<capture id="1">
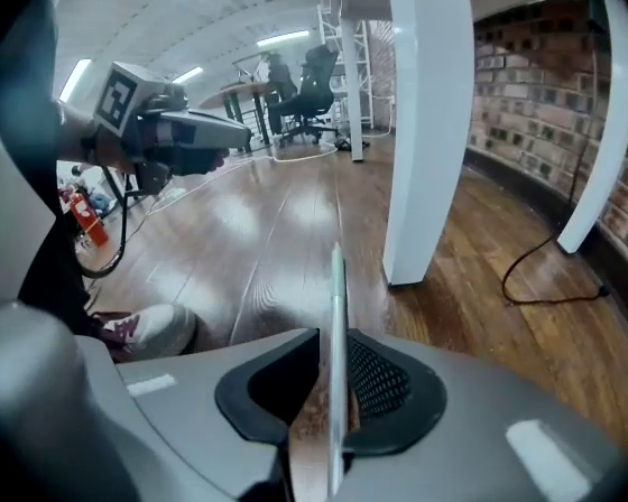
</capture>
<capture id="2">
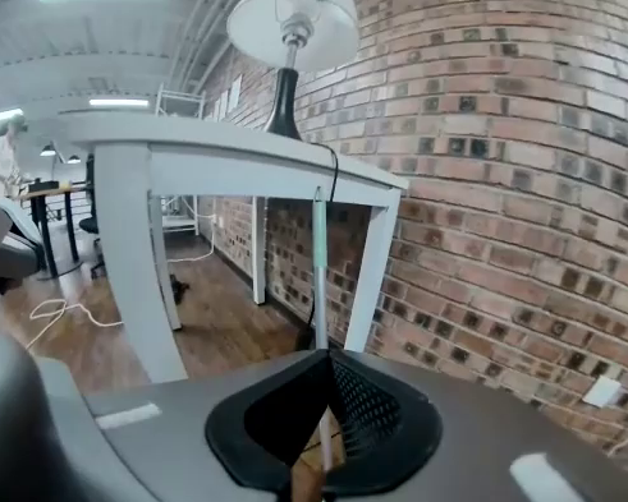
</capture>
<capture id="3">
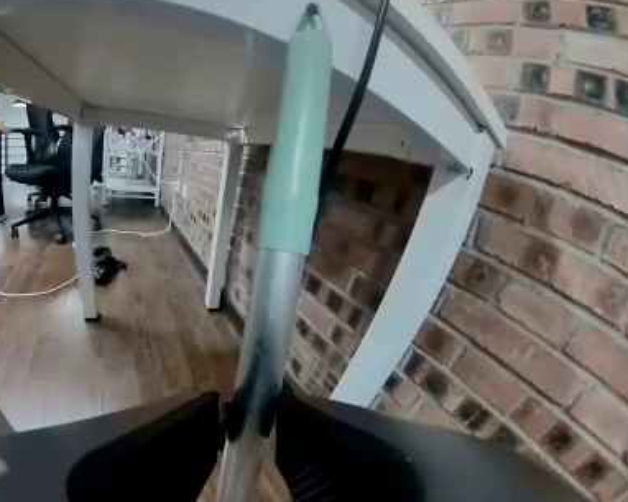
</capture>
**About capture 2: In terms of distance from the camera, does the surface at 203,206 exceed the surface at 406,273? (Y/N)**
Y

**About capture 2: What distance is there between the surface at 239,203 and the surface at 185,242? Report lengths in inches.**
about 56.8 inches

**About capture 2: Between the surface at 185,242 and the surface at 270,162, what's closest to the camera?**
the surface at 270,162

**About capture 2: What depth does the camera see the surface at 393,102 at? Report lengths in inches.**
about 19.0 inches

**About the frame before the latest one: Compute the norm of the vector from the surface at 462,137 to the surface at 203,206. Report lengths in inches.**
about 99.8 inches

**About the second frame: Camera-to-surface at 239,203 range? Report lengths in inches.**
about 53.3 inches

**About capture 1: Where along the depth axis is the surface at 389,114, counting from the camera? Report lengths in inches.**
about 55.4 inches

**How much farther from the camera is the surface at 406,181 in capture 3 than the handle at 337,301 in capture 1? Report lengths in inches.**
8.4 inches

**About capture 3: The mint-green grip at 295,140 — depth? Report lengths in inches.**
about 3.4 inches

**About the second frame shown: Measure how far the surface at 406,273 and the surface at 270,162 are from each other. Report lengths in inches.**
about 19.2 inches

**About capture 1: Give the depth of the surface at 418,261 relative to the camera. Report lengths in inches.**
about 7.7 inches

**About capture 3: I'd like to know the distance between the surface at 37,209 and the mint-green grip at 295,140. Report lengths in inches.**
about 98.5 inches

